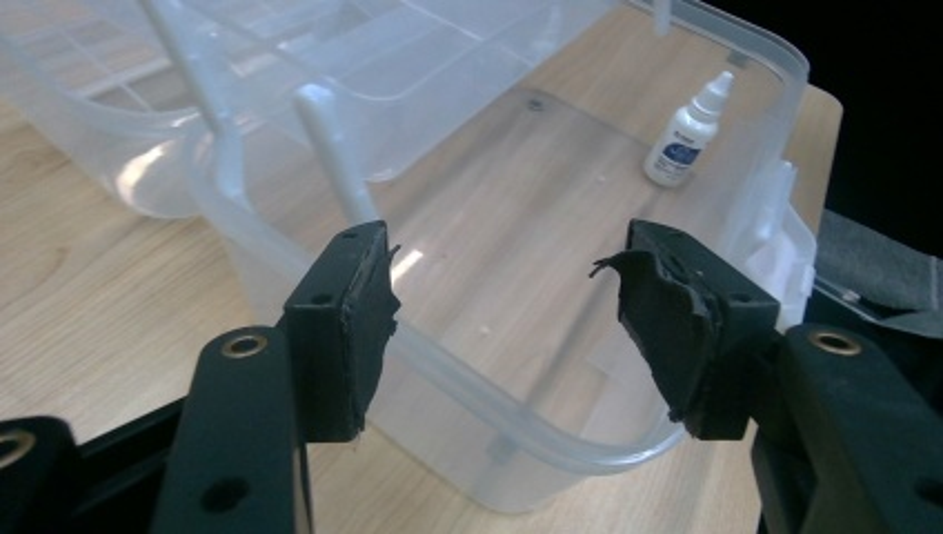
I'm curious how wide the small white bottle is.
2.8 cm
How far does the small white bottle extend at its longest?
8.2 cm
